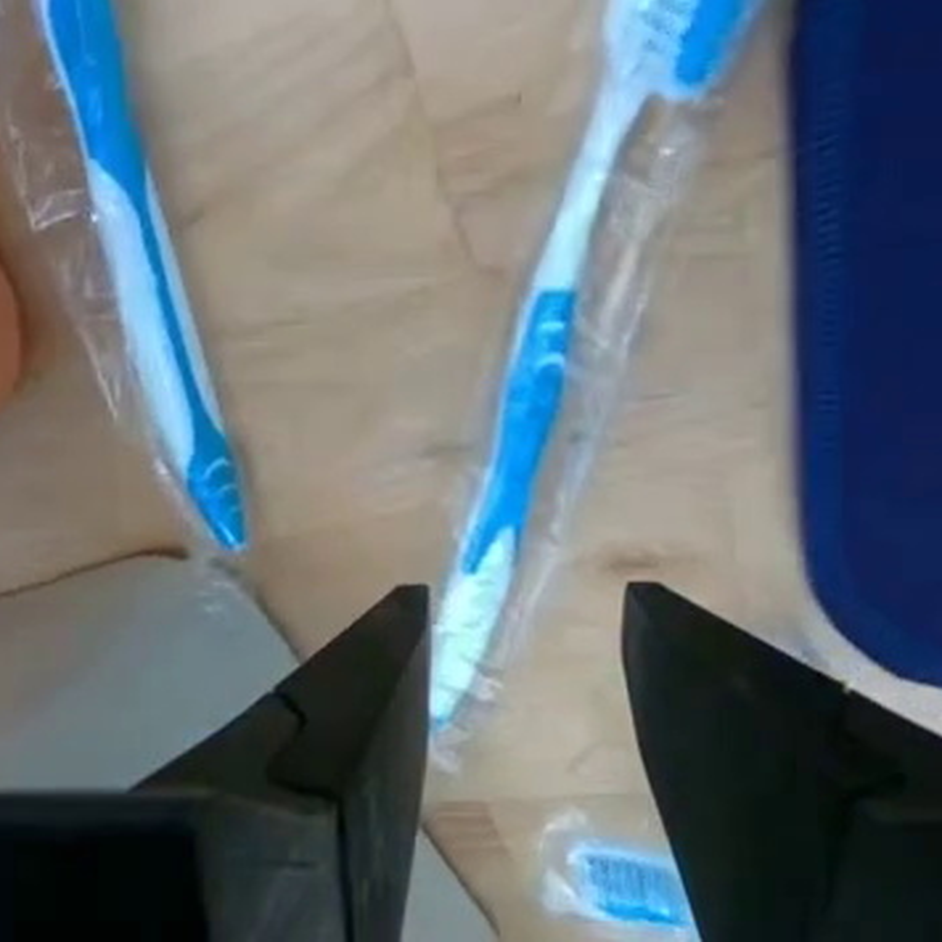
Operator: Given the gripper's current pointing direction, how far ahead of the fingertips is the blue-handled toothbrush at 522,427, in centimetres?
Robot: ~6.0 centimetres
